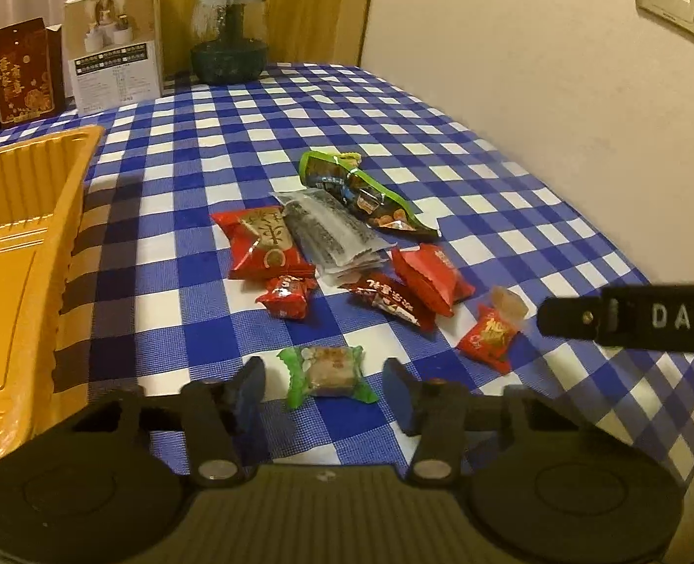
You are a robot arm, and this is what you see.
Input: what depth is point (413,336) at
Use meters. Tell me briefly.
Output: Approximately 0.201 m.
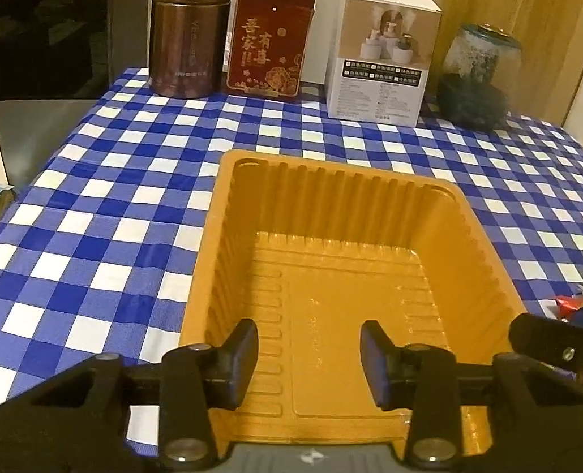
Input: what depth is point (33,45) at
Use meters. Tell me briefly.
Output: Approximately 0.663 m.
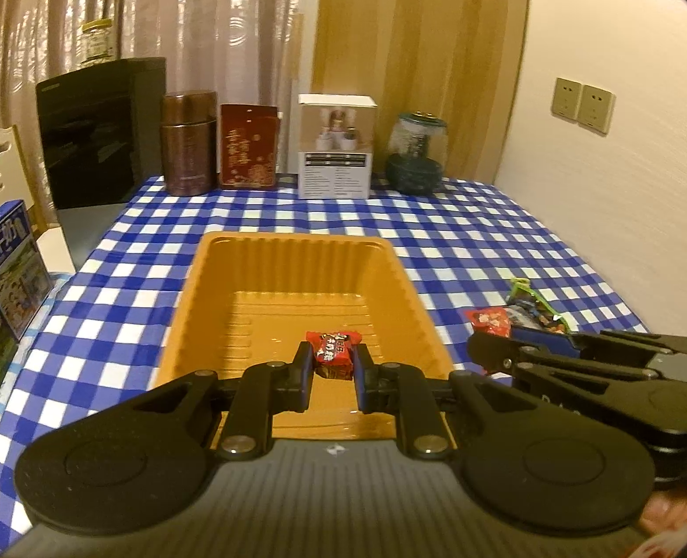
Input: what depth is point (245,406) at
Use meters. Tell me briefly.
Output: Approximately 0.075 m.
